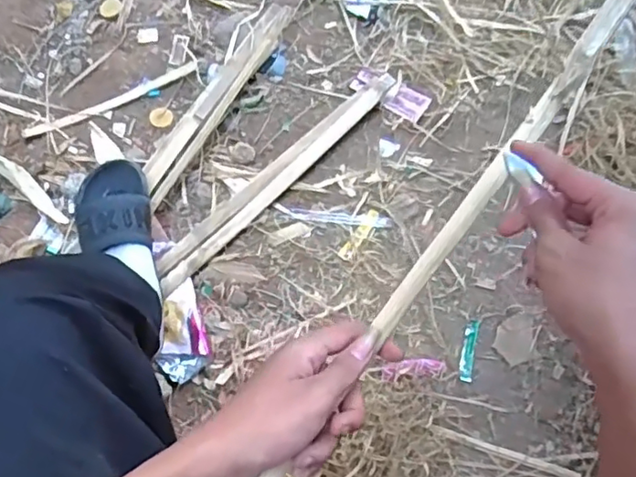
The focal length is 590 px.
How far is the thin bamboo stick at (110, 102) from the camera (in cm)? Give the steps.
Edges: (24, 137), (197, 67)
Physical size ~ 30.8 cm
Apparent size = sqrt((197 - 24)**2 + (137 - 67)**2) = 187 px
Depth = focal length * physical size / apparent size = 590 * 30.8 / 187 = 97.2 cm
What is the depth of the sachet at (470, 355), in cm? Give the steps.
Edges: (473, 319), (464, 382)
Physical size ~ 9.3 cm
Apparent size = sqrt((473 - 464)**2 + (382 - 319)**2) = 64 px
Depth = focal length * physical size / apparent size = 590 * 9.3 / 64 = 85.7 cm
